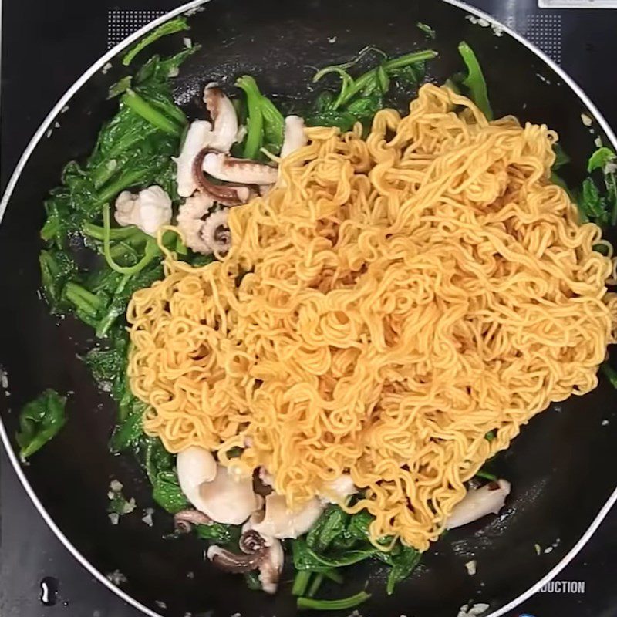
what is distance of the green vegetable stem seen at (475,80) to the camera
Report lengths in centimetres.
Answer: 53.6 centimetres.
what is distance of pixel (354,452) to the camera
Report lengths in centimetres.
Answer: 50.8 centimetres.
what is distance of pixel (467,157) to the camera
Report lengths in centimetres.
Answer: 49.6 centimetres.
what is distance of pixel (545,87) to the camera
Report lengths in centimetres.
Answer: 53.0 centimetres.
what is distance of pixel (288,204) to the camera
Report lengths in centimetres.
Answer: 50.9 centimetres.
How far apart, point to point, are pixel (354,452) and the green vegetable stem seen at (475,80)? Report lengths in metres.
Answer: 0.174 metres.
